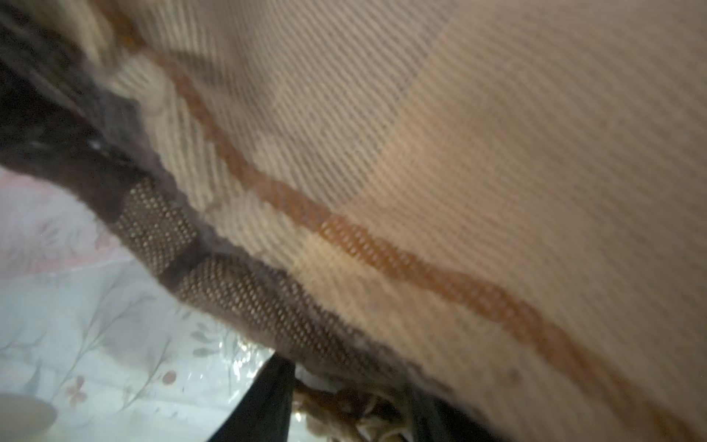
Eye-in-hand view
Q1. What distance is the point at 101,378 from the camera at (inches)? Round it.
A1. 5

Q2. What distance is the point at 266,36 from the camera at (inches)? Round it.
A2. 3

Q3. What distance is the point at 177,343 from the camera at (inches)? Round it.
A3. 5

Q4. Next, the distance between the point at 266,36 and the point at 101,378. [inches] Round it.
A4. 7

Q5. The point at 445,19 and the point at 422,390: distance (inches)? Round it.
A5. 3

